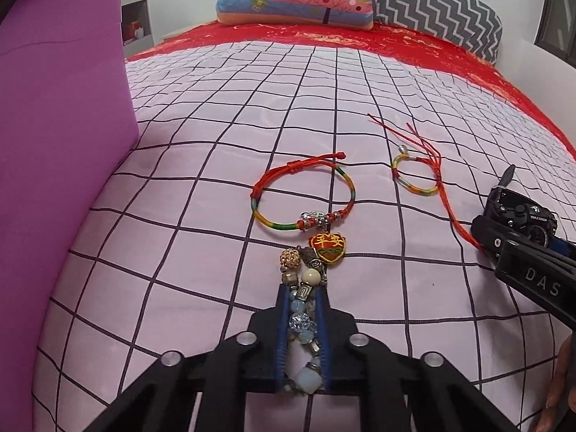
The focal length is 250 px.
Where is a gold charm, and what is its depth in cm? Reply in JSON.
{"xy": [327, 244], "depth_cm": 13.5}
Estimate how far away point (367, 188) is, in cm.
16.6
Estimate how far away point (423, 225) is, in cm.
15.1
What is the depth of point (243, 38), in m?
0.518
